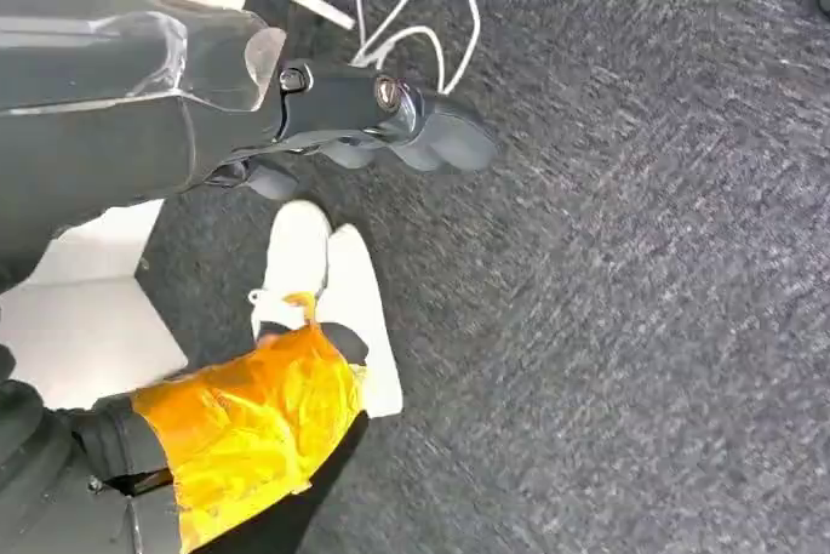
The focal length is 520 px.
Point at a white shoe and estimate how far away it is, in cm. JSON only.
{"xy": [295, 272], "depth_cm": 73.2}
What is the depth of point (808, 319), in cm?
48.3
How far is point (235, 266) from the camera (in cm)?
94.0
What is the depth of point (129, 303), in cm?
106.7
